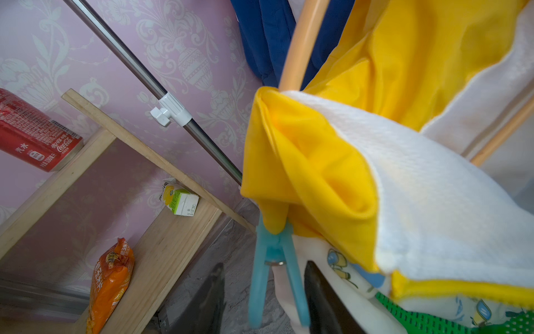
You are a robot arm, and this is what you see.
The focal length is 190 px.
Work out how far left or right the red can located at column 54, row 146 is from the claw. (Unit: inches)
Left by 11.9 inches
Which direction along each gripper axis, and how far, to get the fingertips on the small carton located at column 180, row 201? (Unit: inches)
Left by 6.8 inches, down by 5.8 inches, forward by 9.8 inches
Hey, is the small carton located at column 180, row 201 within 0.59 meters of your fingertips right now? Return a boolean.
True
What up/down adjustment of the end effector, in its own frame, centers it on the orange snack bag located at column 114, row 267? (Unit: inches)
Down by 9.4 inches
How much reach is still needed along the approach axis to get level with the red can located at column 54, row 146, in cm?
18.7 centimeters
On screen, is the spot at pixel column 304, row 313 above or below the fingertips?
Below
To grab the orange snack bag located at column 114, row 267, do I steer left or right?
Left
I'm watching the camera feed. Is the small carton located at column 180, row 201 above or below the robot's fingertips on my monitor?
Above
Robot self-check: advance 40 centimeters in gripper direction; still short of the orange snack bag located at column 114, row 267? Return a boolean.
False
